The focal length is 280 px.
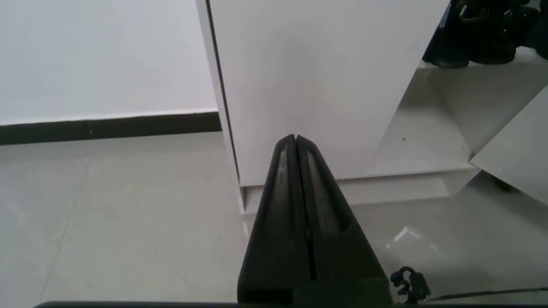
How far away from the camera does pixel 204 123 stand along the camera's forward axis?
0.63m

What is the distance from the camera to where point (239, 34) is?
0.822 feet

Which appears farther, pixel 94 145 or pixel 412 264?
pixel 94 145

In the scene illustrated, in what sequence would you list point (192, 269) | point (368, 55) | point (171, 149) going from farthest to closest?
1. point (171, 149)
2. point (192, 269)
3. point (368, 55)

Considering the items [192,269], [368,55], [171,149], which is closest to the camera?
[368,55]

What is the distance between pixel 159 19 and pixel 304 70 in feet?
0.99

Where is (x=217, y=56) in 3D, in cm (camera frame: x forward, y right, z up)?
(26.6, -5.4, 9.1)

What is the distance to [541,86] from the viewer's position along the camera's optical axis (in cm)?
35.2

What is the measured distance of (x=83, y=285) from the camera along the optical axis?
468mm

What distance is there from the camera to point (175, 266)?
19.25 inches

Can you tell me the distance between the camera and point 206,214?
1.788 feet

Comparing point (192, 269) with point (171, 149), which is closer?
point (192, 269)

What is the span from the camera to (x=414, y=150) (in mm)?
494

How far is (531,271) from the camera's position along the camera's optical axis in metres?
0.51

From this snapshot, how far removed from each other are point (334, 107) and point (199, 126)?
0.38m

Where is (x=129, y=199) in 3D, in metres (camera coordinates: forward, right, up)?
(0.556, -0.287, -0.091)

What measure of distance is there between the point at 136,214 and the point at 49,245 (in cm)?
15.4

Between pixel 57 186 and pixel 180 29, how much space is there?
0.41 metres

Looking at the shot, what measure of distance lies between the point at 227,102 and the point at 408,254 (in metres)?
0.44

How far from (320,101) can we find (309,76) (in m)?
0.04

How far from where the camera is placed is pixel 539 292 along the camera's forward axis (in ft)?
1.62

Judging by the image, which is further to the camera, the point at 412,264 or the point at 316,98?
the point at 412,264

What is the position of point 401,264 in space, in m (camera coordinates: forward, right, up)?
(0.509, 0.228, -0.199)
